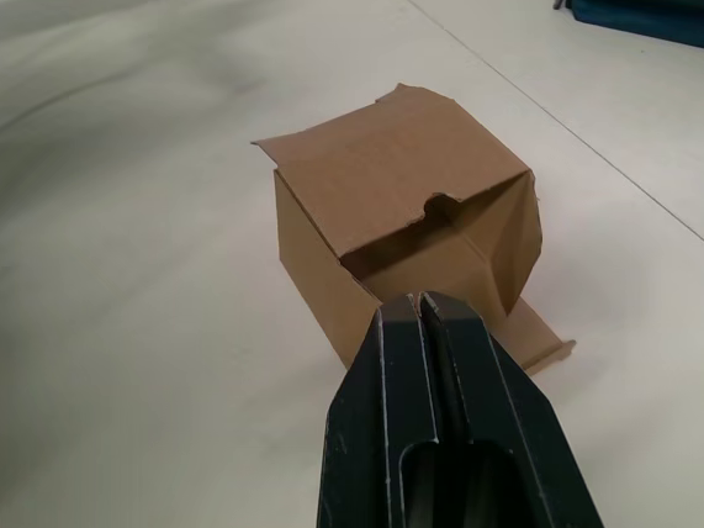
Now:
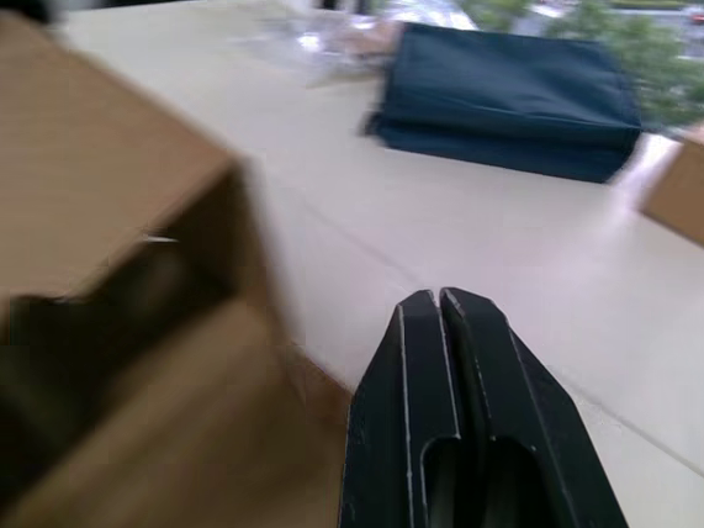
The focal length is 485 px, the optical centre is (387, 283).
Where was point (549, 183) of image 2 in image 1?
out of view
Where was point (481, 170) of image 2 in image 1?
[669, 48]
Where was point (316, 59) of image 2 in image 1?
out of view
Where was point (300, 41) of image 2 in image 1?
out of view
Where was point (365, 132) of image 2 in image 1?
[556, 5]
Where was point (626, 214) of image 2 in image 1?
out of view
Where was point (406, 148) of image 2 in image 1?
[594, 22]
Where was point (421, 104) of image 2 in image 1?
out of view
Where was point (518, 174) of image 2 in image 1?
out of view
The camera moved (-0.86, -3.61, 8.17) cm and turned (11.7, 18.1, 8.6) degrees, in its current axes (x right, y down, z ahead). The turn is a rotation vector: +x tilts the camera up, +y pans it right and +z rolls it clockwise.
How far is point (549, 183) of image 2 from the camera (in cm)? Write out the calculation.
Same point in image 1: out of view, so can't triangulate
Estimated depth ≈ 41.6 cm
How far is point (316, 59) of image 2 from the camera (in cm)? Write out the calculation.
Same point in image 1: out of view, so can't triangulate
Estimated depth ≈ 48.1 cm
